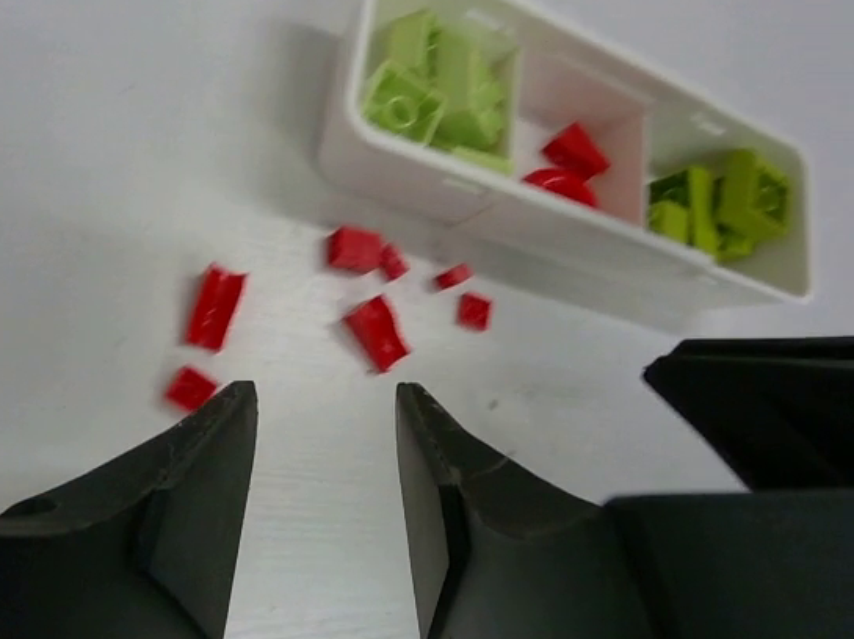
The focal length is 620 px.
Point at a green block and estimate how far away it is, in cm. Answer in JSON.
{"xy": [756, 193], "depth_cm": 33.8}
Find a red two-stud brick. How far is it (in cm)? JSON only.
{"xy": [191, 387], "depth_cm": 24.1}
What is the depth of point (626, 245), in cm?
29.1
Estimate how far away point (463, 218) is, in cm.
29.7
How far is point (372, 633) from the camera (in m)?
0.266
